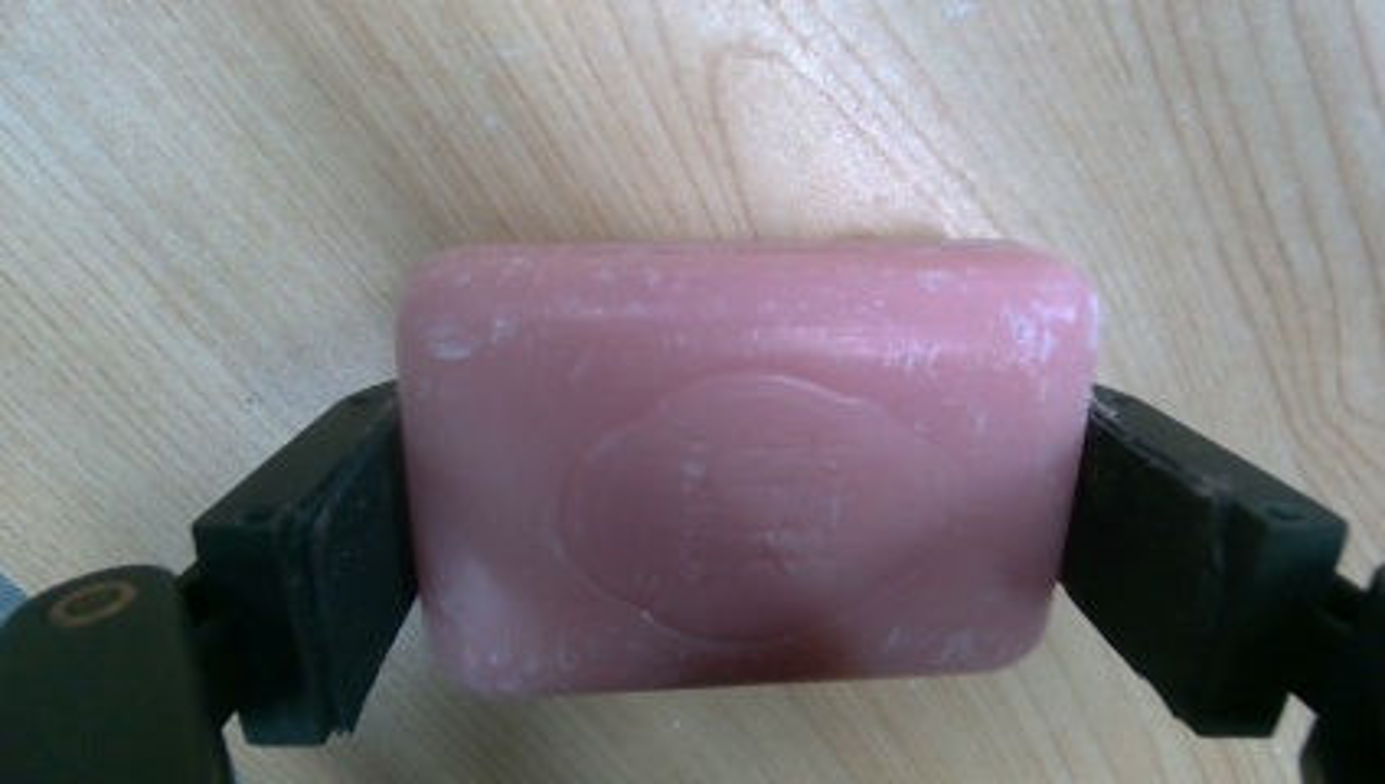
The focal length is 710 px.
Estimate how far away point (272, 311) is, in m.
0.10
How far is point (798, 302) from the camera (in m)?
0.07
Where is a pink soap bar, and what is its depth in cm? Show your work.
Location: (743, 436)
Edges: (408, 473), (1075, 457)
Size in pixels = √((1075 - 408)² + (473 - 457)²) = 667 px
True size ≈ 6.9 cm
Depth = focal length · true size / size in pixels = 710 · 6.9 / 667 = 7.3 cm
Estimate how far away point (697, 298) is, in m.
0.07
